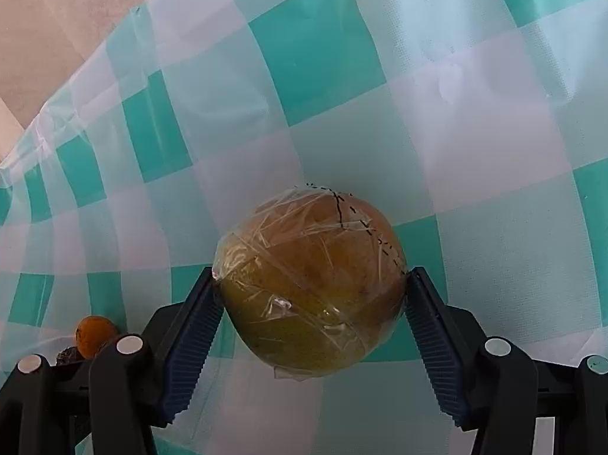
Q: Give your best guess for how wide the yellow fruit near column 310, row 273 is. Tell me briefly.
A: My estimate is 6.0 cm.
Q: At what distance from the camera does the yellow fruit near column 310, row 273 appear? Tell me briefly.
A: It's roughly 10.4 cm from the lens.
